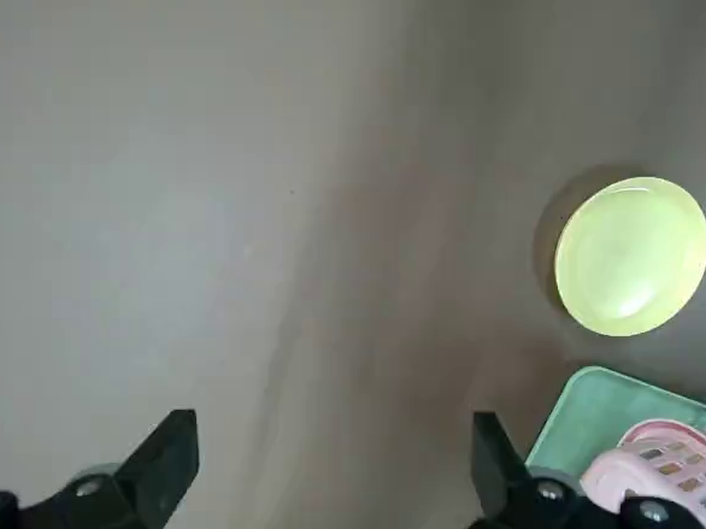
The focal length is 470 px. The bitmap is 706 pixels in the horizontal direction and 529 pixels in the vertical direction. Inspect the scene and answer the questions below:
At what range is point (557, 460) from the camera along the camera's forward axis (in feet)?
1.934

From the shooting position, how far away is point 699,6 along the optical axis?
1.588 ft

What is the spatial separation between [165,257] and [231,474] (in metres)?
0.273

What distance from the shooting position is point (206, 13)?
1.469 feet

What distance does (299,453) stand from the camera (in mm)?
562

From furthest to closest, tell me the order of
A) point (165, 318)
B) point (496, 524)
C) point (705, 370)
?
point (705, 370) → point (165, 318) → point (496, 524)

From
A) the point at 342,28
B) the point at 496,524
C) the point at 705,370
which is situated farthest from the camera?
the point at 705,370

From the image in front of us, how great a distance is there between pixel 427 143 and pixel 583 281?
9.65 inches

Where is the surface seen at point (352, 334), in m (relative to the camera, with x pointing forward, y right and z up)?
(0.533, -0.001, -0.080)

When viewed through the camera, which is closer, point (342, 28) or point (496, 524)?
point (496, 524)

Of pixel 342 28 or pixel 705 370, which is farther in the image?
pixel 705 370

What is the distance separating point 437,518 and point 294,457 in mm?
209

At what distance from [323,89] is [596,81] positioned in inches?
11.50

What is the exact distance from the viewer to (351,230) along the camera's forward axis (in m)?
0.506

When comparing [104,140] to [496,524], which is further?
[104,140]

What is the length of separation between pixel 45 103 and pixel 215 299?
0.819 feet

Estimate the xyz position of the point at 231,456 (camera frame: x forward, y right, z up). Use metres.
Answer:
(0.556, -0.144, -0.228)

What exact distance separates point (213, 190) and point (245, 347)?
0.576 ft

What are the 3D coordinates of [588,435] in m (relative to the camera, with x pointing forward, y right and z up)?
(0.584, 0.300, -0.218)

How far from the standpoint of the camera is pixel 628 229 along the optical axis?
52.8 cm

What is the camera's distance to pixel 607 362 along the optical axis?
56.9cm

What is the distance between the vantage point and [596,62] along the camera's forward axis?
0.488 meters

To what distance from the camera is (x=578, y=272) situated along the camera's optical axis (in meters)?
0.535
